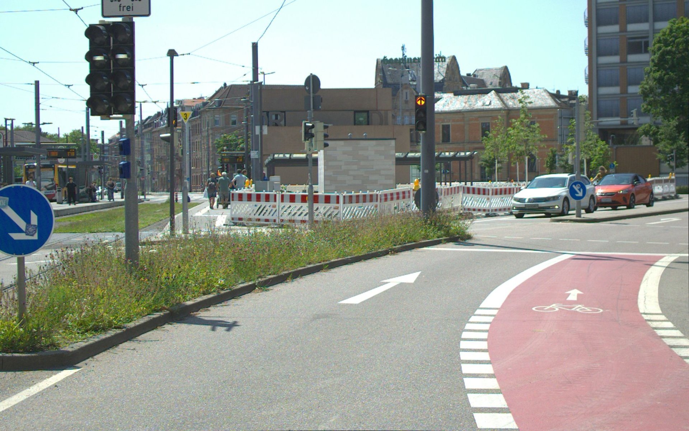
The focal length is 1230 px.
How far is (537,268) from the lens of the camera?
68.0ft

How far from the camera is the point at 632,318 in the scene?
45.4ft

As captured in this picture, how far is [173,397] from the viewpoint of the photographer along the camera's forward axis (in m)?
8.70

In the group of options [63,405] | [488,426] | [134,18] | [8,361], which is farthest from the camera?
[134,18]

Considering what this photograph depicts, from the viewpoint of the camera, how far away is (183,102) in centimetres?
3055

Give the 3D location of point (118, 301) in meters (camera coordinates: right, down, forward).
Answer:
(-2.03, 0.81, 11.15)

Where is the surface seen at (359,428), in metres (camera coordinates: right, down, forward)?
(0.11, 1.35, 7.68)

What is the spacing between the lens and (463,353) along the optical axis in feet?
35.9

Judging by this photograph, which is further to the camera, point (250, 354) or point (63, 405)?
point (250, 354)

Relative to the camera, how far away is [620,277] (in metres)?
19.2

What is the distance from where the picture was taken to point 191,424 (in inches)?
306

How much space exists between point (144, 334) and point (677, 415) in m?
5.15

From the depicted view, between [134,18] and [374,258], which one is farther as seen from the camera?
[374,258]

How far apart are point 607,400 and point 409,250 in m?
15.1

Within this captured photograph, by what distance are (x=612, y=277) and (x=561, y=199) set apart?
73.6 ft

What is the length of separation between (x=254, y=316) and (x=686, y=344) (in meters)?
4.63

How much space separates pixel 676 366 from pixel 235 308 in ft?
18.5

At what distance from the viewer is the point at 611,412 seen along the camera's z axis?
322 inches

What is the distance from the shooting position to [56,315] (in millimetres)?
10936

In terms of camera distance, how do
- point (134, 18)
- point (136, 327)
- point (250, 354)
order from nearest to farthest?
point (250, 354) → point (136, 327) → point (134, 18)

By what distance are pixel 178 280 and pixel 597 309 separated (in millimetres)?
5039

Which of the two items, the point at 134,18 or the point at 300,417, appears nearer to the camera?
the point at 300,417

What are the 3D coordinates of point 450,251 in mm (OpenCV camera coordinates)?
(2150, 794, 24419)
